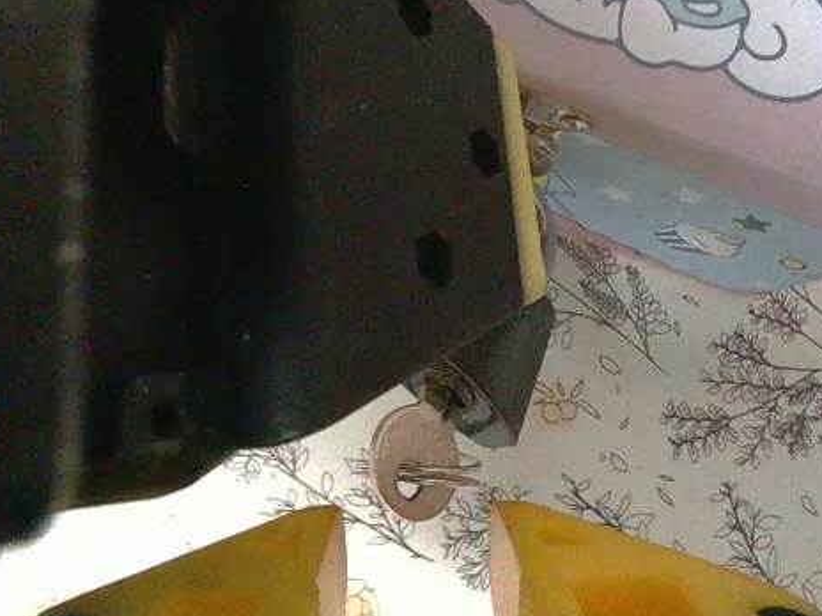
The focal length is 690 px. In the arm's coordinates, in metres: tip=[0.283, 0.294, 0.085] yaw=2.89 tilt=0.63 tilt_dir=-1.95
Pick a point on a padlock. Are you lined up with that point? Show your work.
Padlock: at (498, 369)
Going straight down, the gripper lands at: (389, 483)
Offset right in the image ≈ 0.014 m
Offset up in the image ≈ 0.023 m
Image right, in the arm's axes = (cos(yaw), sin(yaw)) = (cos(2.89), sin(2.89)) = (-0.969, 0.249)
Image up, in the arm's axes = (-sin(yaw), cos(yaw)) = (-0.249, -0.969)
Move = offset right × image right + offset up × image up = 0.014 × (-0.969, 0.249) + 0.023 × (-0.249, -0.969) = (-0.019, -0.019) m
New position = tip + move = (0.283, 0.294) + (-0.019, -0.019) = (0.264, 0.275) m
Length of the move = √((-0.019)² + (-0.019)²) = 0.027 m
Lined up (within 0.02 m)? 0.027 ≥ 0.02, so no
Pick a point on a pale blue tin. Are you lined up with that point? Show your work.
Pale blue tin: at (760, 82)
Going straight down, the gripper lands at: (389, 483)
Offset right in the image ≈ 0.053 m
Offset up in the image ≈ 0.065 m
Image right, in the arm's axes = (cos(yaw), sin(yaw)) = (cos(2.89), sin(2.89)) = (-0.969, 0.249)
Image up, in the arm's axes = (-sin(yaw), cos(yaw)) = (-0.249, -0.969)
Move = offset right × image right + offset up × image up = 0.053 × (-0.969, 0.249) + 0.065 × (-0.249, -0.969) = (-0.068, -0.050) m
New position = tip + move = (0.283, 0.294) + (-0.068, -0.050) = (0.215, 0.244) m
Length of the move = √((-0.068)² + (-0.050)²) = 0.084 m
Lined up (within 0.02 m)? 0.084 ≥ 0.02, so no
